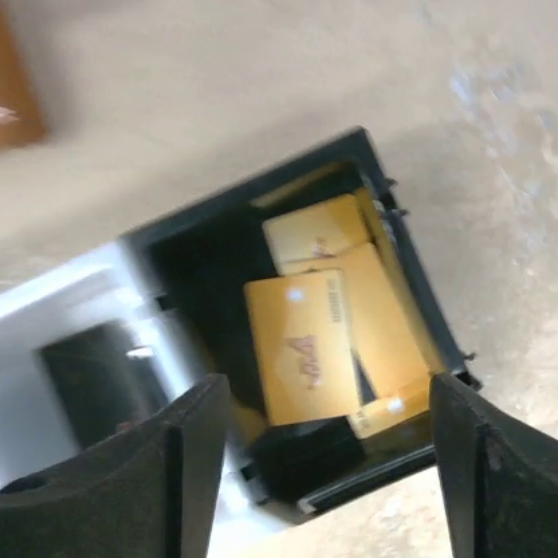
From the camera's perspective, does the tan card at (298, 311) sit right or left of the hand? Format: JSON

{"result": "left"}

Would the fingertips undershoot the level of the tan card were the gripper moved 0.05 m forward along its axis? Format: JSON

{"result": true}

